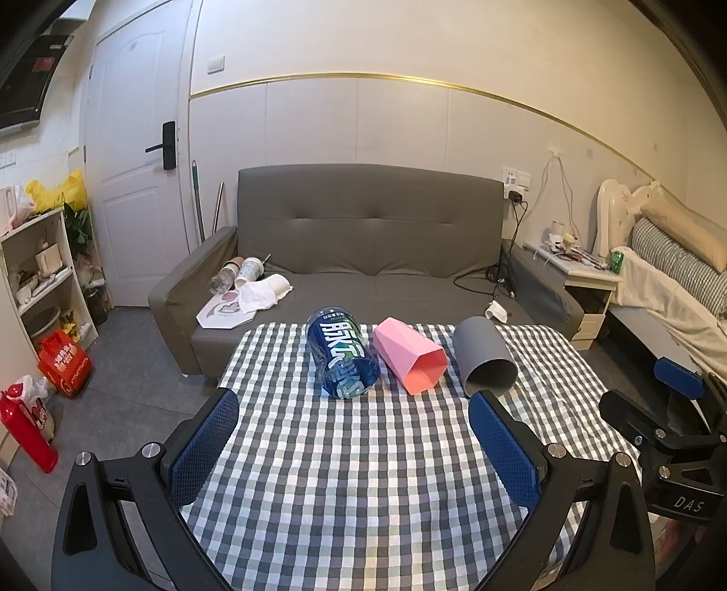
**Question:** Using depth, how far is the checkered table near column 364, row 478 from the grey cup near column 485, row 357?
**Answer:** 18.3 cm.

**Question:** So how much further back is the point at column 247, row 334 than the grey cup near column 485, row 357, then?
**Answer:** 14.0 cm.

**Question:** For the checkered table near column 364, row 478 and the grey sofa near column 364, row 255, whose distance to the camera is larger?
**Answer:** The grey sofa.

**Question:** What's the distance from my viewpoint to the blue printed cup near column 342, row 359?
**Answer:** 29.0 cm.

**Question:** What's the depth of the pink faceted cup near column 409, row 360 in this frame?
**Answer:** 30.9 cm.

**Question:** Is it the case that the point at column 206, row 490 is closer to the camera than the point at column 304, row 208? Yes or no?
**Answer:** Yes.

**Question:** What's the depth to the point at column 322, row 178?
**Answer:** 103.3 cm.

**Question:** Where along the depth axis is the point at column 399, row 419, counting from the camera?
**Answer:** 29.6 cm.

